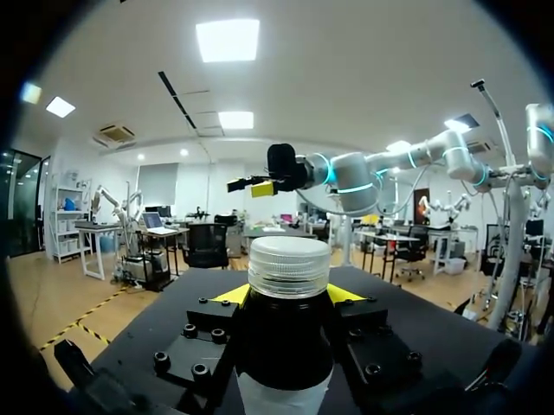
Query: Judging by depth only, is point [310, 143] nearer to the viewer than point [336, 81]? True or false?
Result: false
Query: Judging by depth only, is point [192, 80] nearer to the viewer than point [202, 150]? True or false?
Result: true
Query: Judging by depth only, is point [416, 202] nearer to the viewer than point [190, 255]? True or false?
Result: false
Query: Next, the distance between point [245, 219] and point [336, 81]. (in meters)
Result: 3.30 m
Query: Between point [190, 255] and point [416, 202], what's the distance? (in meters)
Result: 7.17 m
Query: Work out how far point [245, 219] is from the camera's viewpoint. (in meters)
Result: 4.09 m
